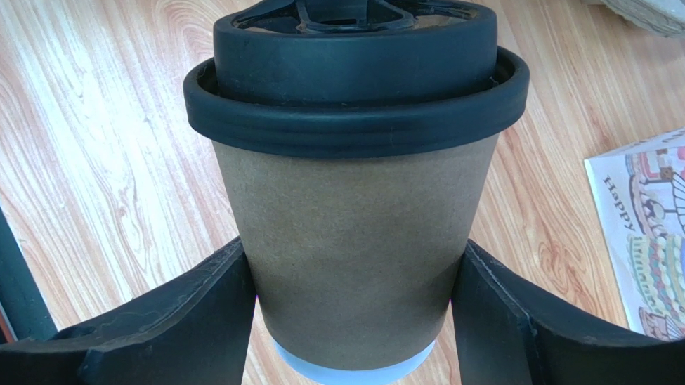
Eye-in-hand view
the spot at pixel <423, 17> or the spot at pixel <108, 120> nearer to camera the spot at pixel <423, 17>
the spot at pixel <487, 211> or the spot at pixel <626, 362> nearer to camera the spot at pixel <626, 362>
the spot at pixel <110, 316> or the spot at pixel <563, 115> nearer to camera the spot at pixel <110, 316>
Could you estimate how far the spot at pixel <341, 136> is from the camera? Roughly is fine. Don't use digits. eight centimetres
